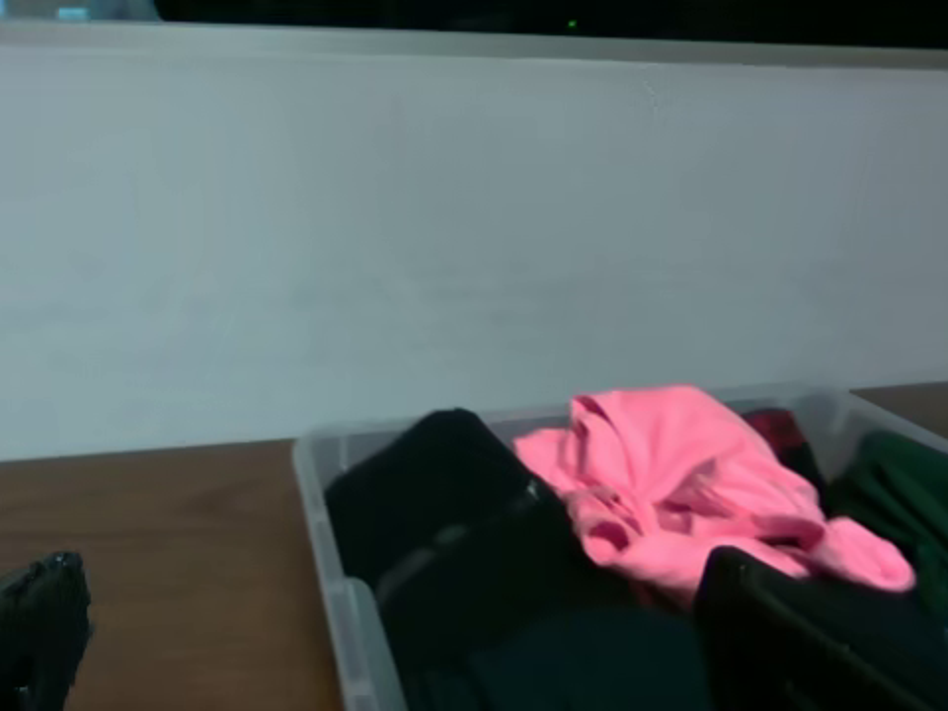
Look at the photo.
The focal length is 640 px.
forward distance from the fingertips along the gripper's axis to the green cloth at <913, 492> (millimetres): 201
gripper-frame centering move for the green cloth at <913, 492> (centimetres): right by 28.3; down by 14.0
